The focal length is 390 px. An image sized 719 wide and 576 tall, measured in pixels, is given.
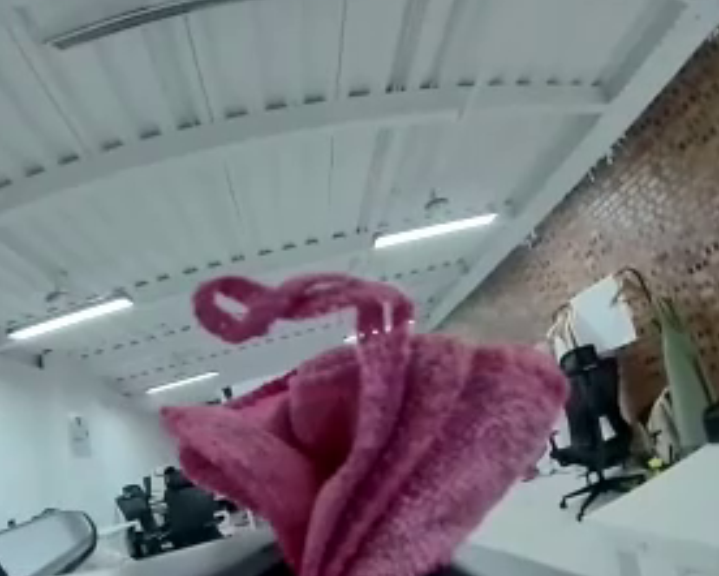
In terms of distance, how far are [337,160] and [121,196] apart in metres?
1.568

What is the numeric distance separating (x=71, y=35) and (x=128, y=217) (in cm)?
169.8

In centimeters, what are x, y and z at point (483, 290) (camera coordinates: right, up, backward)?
(169.4, -2.0, -527.1)

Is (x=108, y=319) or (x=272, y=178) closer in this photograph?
(x=272, y=178)

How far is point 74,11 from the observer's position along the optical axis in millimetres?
1070

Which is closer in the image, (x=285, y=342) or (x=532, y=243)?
(x=532, y=243)

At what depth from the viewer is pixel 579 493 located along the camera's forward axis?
2540mm

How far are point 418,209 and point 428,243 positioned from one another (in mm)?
939

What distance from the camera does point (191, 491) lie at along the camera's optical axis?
3196 mm

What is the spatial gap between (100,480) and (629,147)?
6.710m

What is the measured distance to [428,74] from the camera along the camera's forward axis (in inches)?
92.55

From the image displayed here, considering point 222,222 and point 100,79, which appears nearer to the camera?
point 100,79

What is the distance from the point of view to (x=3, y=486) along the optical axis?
255.5cm

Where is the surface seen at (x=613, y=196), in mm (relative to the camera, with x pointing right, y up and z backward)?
(2058, 774, -2900)

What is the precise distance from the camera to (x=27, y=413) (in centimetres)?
332.7

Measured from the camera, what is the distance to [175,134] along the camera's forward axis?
212.9 centimetres

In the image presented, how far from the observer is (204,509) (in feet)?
10.112
